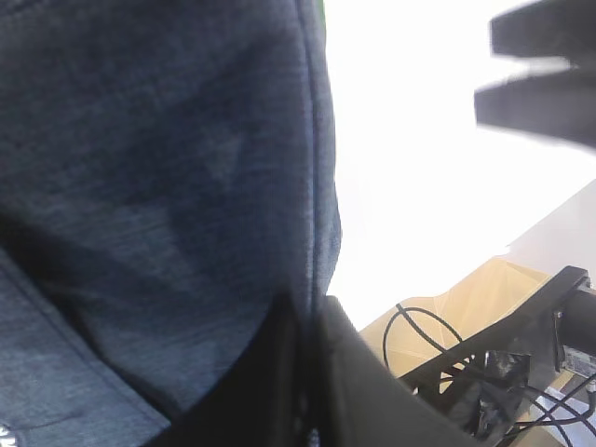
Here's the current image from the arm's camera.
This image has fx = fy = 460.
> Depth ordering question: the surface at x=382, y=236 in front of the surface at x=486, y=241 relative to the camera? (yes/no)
Yes
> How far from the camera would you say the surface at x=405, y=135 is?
41.7 centimetres
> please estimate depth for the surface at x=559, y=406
59.1 centimetres
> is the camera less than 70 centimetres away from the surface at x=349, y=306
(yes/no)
Yes
